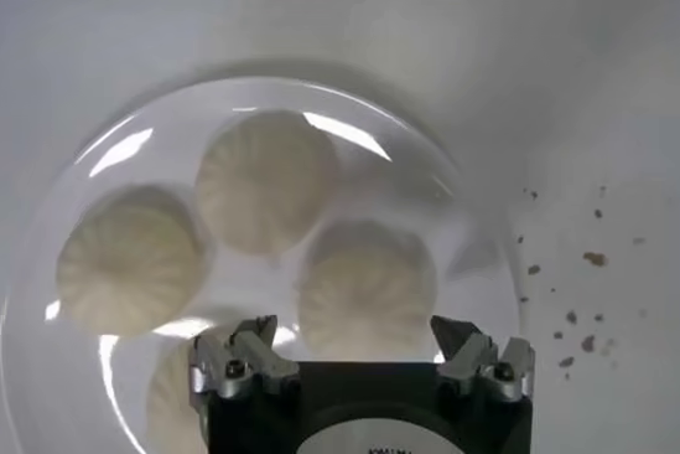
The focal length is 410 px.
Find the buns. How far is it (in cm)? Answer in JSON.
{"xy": [264, 178], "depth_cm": 23.0}
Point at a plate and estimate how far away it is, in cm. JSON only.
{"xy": [86, 159], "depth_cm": 24.9}
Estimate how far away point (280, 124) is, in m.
0.254
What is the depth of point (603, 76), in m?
0.269
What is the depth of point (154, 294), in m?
0.228
